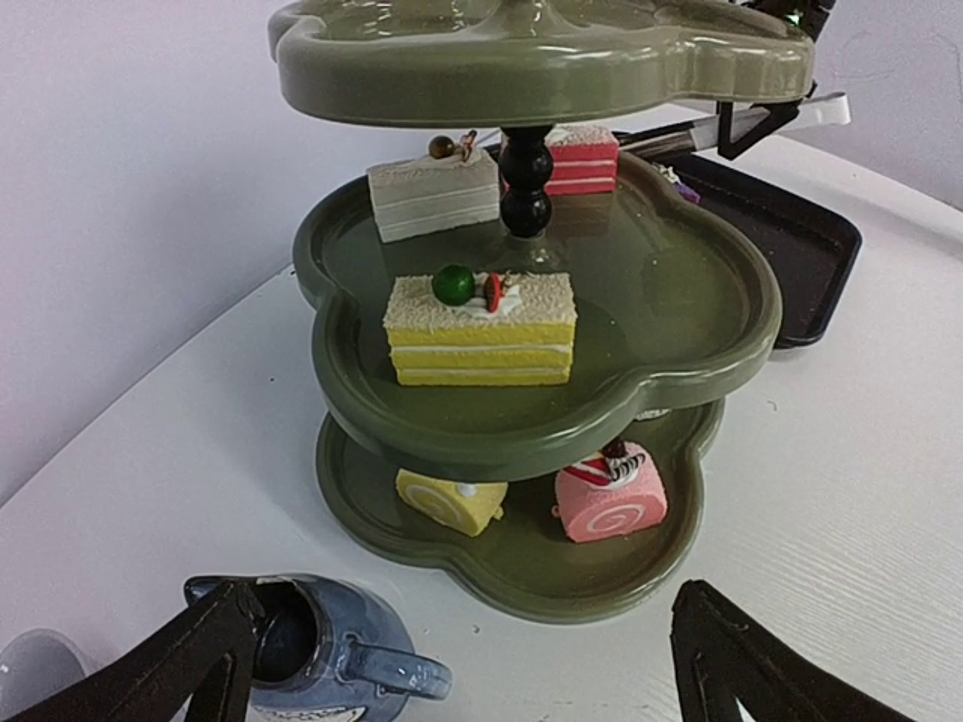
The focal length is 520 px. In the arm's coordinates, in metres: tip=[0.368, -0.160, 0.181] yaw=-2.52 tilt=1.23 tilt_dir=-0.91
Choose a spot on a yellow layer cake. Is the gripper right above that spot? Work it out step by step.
Yellow layer cake: pixel (443, 346)
Spot straight below the gripper: (510, 705)
Offset right in the image ≈ -0.011 m
Offset up in the image ≈ 0.101 m
Image right, in the arm's axes = (cos(yaw), sin(yaw)) = (cos(-2.52), sin(-2.52)) = (-0.813, -0.582)
Image up, in the arm's axes = (-sin(yaw), cos(yaw)) = (0.582, -0.813)
Move = offset right · image right + offset up · image up = -0.011 · (-0.813, -0.582) + 0.101 · (0.582, -0.813) = (0.068, -0.076) m
Goal = tip + move = (0.368, -0.160) + (0.068, -0.076) = (0.436, -0.236) m
Distance to move = √(0.068² + (-0.076)²) = 0.102 m
Lined up (within 0.02 m)? 0.102 ≥ 0.02, so no
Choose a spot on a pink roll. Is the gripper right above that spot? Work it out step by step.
Pink roll: pixel (593, 512)
Spot straight below the gripper: (510, 705)
Offset right in the image ≈ 0.049 m
Offset up in the image ≈ 0.092 m
Image right, in the arm's axes = (cos(yaw), sin(yaw)) = (cos(-2.52), sin(-2.52)) = (-0.813, -0.582)
Image up, in the arm's axes = (-sin(yaw), cos(yaw)) = (0.582, -0.813)
Move = offset right · image right + offset up · image up = 0.049 · (-0.813, -0.582) + 0.092 · (0.582, -0.813) = (0.014, -0.103) m
Goal = tip + move = (0.368, -0.160) + (0.014, -0.103) = (0.382, -0.263) m
Distance to move = √(0.014² + (-0.103)²) = 0.104 m
Lined up (within 0.02 m)? 0.104 ≥ 0.02, so no
